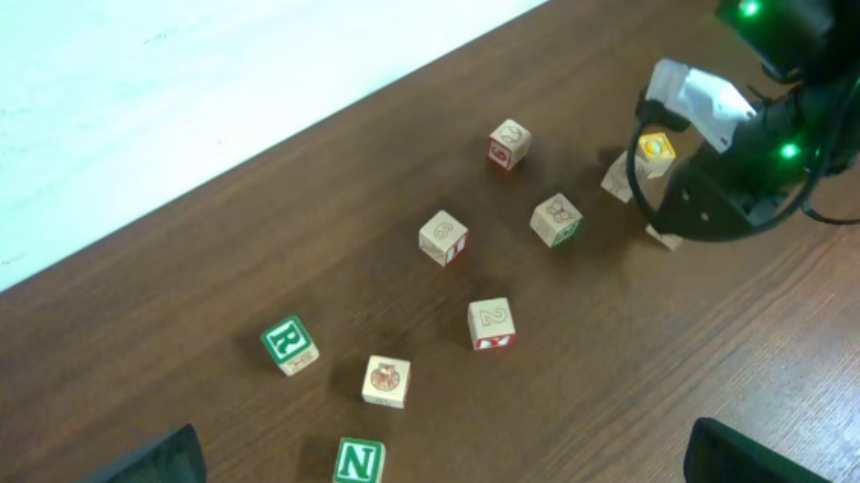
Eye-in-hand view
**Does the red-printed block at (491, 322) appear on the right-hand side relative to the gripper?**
yes

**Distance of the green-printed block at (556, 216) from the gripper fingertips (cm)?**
around 35.9 centimeters

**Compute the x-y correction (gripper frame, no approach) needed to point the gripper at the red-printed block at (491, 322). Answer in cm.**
right by 3.4 centimeters, then down by 13.2 centimeters

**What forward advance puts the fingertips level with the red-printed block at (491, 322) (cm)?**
around 25.9 centimeters

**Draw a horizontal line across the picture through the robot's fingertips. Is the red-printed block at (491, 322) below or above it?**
above

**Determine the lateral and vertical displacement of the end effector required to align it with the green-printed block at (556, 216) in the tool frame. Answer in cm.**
right by 9.5 centimeters, then down by 7.3 centimeters

